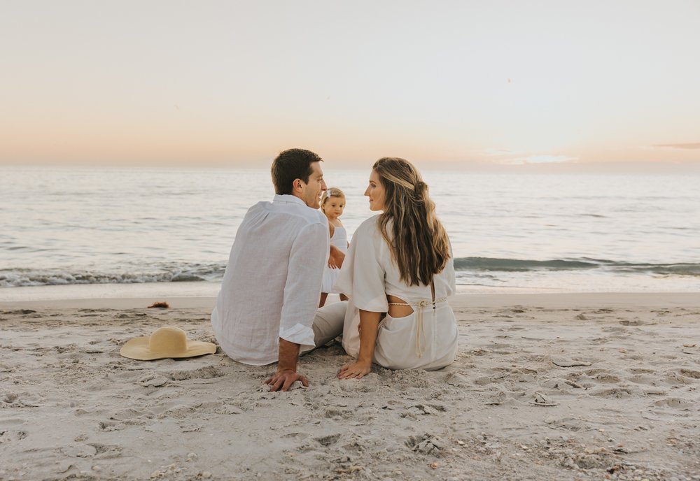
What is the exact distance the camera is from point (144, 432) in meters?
2.88

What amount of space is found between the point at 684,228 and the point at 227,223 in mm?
16462

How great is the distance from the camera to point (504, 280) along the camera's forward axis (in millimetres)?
10805

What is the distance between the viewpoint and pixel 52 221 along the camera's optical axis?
18.8 m

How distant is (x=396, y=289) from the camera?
12.3ft

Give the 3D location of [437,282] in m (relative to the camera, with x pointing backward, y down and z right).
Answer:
(-3.82, 0.28, 0.59)

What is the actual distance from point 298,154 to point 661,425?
8.53 feet

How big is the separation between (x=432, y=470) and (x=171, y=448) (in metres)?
1.23

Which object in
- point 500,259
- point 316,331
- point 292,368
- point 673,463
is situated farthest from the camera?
point 500,259

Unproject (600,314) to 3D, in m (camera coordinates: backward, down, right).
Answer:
(-6.67, 0.87, 2.95)

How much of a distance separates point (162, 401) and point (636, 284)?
9565 millimetres

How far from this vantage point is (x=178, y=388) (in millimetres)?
3572

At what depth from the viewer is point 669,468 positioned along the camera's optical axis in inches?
98.7

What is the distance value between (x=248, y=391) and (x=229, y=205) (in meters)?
25.5

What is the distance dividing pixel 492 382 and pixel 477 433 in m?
0.90

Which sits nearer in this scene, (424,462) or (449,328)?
(424,462)

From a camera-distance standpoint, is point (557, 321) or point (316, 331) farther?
point (557, 321)

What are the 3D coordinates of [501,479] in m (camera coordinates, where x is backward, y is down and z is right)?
(-2.43, 1.03, 0.65)

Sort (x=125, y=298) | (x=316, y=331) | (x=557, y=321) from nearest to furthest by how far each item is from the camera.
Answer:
(x=316, y=331)
(x=557, y=321)
(x=125, y=298)

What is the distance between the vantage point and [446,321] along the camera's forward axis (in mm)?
3918

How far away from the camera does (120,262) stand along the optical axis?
11.9m

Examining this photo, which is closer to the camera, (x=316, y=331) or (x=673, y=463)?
(x=673, y=463)

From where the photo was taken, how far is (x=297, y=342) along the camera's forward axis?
3.49m
